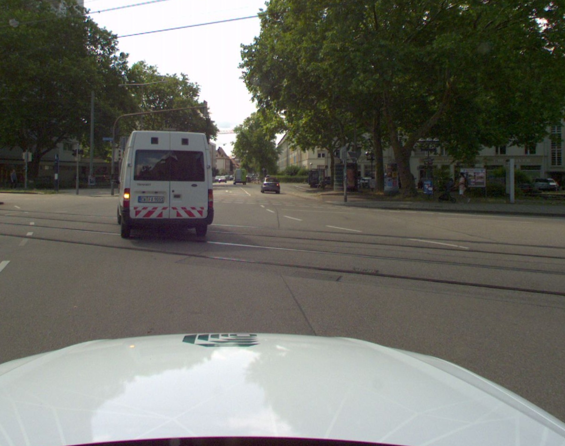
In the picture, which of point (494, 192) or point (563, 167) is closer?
point (494, 192)

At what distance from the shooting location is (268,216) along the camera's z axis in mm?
15379

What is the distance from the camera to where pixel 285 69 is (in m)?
27.1

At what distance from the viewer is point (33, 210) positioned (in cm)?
1602

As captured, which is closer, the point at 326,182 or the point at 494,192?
the point at 494,192

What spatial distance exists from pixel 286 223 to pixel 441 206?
1308 centimetres

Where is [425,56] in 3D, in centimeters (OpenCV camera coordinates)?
(751, -891, 2492)

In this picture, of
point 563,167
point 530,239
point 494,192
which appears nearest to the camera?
point 530,239

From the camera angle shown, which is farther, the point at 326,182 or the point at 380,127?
the point at 326,182

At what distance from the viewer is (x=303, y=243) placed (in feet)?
31.3

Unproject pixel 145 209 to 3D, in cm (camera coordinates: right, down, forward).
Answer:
(-278, -26, 885)

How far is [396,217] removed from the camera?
55.2ft

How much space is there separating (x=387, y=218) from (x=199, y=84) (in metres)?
63.5

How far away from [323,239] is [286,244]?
4.02 ft

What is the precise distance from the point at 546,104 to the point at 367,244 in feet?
65.1

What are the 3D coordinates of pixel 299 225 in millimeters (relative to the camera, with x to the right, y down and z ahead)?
(376, 30, 12987)

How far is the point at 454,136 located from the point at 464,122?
1.24m

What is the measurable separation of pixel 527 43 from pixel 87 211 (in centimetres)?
2353

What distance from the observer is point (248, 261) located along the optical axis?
747cm

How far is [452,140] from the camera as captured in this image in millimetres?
42597

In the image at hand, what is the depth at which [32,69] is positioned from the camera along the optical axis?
123ft

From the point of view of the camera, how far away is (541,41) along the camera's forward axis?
2810 centimetres

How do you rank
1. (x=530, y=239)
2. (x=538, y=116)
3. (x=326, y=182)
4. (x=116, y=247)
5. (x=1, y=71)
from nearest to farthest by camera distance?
(x=116, y=247) < (x=530, y=239) < (x=538, y=116) < (x=1, y=71) < (x=326, y=182)
